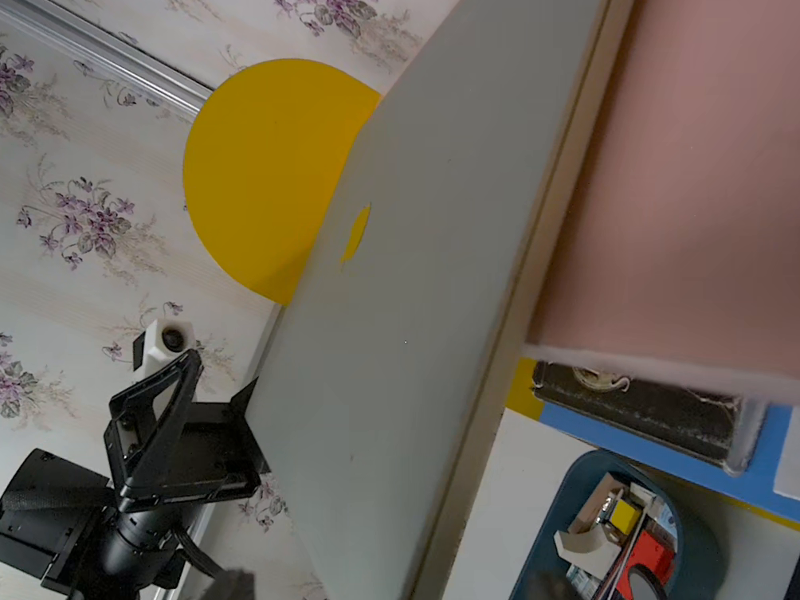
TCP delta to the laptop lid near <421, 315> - Right 0.010m, then up 0.018m, then forward 0.066m.
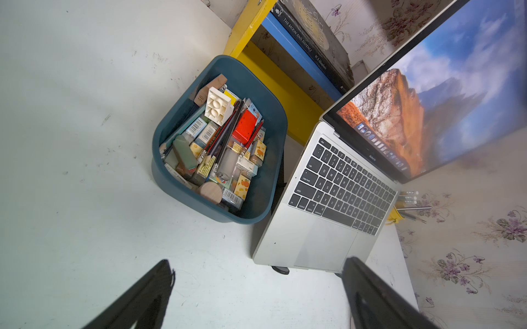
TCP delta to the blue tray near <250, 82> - Left 0.018m, then up 0.057m, then forward 0.307m.
